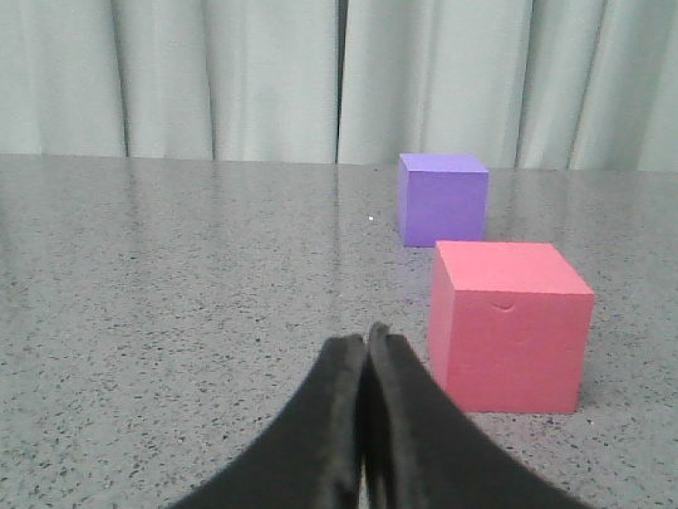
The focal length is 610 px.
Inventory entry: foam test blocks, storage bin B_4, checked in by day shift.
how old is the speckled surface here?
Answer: The photo can't tell me how old the speckled surface is.
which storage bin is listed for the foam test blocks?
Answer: The foam test blocks are listed in storage bin B_4.
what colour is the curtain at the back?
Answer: The curtain at the back is white.
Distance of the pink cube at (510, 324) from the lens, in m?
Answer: 0.260 metres
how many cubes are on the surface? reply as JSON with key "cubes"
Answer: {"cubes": 2}
